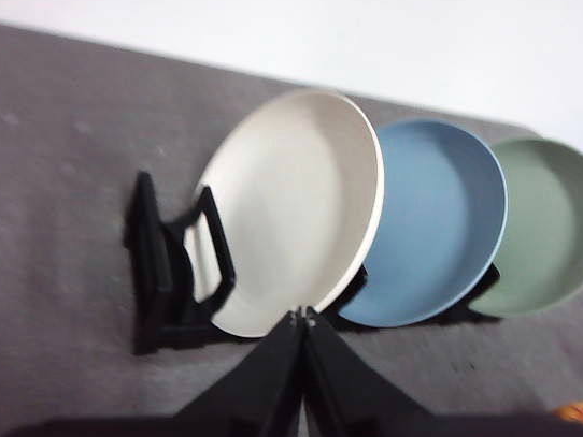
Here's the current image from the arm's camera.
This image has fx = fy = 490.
Relative to the camera, the point at (x=138, y=6) sits at a depth of 26 in.
The camera depth at the point at (x=477, y=183) is 17 in.
Of the point at (x=136, y=365) and the point at (x=15, y=114), the one nearer the lens is the point at (x=136, y=365).
Along the camera's viewing axis, the point at (x=148, y=217) is 14 in out.
The estimated depth of the point at (x=397, y=129) from the camera is 19 in.
The camera sees the point at (x=352, y=183) at a depth of 14 in.
